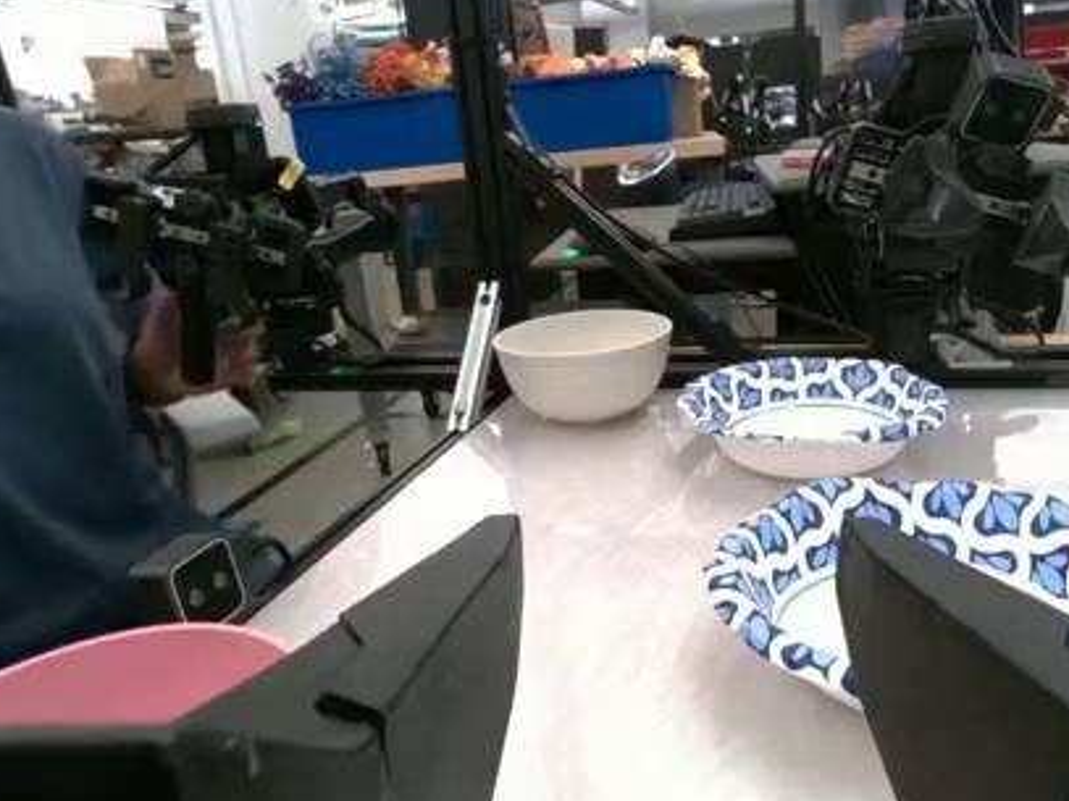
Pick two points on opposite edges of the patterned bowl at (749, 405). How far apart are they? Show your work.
Physical size ≈ 16.7 cm
Opposite edges: (689, 418), (946, 418)
Apparent size = 946 - 689 = 257 px
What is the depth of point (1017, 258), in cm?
59.9
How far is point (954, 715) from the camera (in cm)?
7.7
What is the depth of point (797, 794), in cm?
31.6
